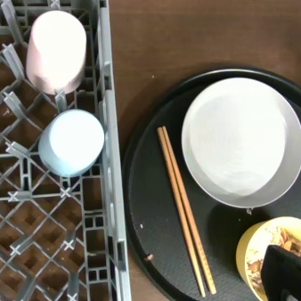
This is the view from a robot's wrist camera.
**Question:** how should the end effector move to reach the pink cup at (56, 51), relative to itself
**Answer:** 0.070 meters left, 0.042 meters up and 0.253 meters forward

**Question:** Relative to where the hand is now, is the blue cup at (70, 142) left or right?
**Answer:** Left

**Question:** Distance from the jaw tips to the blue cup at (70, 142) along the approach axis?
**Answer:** 0.200 meters

